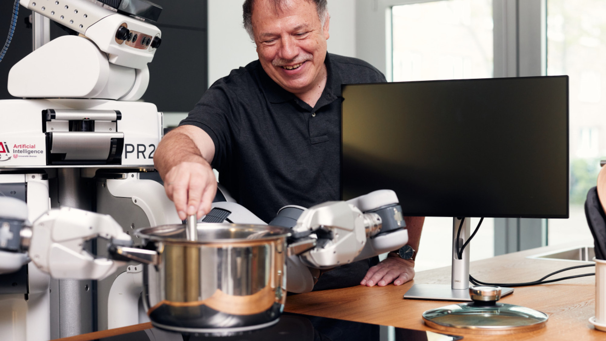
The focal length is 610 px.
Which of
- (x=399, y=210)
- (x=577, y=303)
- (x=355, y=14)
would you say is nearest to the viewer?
(x=399, y=210)

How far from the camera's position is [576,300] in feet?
3.86

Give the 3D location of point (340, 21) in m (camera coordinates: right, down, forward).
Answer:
(0.24, -0.96, 3.93)

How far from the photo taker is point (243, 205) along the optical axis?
154 cm

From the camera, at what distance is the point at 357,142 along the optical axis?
1261mm

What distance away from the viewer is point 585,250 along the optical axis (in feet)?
7.22

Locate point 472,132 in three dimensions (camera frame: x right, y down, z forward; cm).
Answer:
(33, -7, 116)

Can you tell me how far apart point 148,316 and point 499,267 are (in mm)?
1140

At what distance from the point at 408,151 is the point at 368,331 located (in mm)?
398

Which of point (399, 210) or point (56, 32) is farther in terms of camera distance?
point (56, 32)

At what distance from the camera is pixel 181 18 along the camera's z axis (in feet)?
10.1

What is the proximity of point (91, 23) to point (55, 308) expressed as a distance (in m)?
0.71

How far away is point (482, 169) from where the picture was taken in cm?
115

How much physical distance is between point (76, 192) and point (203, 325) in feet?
3.11

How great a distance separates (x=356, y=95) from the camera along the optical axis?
1263mm

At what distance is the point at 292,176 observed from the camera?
4.87 feet

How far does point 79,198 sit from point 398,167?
31.7 inches

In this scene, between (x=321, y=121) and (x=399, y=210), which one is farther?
(x=321, y=121)

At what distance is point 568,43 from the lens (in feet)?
10.5

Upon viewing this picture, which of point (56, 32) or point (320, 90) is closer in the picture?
point (320, 90)

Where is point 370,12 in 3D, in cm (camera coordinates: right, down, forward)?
(45, -104, 398)

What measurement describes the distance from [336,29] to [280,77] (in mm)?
2522

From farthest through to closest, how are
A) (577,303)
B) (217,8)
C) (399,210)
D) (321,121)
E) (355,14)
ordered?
(355,14), (217,8), (321,121), (577,303), (399,210)
